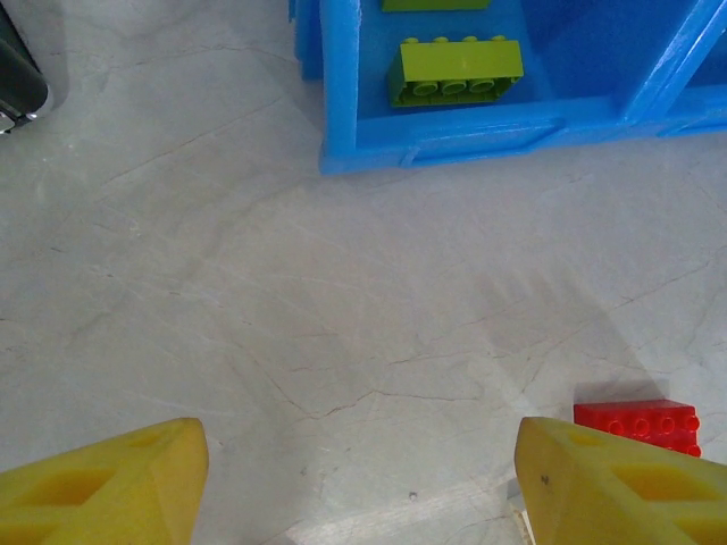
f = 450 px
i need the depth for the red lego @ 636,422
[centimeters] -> 23.9 centimeters.
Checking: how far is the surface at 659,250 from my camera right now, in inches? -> 10.8 inches.
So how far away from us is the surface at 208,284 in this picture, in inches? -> 9.0 inches.
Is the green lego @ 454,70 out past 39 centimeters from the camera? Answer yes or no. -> No.
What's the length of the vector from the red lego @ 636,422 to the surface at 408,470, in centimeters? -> 12.6 centimeters.
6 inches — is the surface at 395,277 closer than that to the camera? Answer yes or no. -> No.
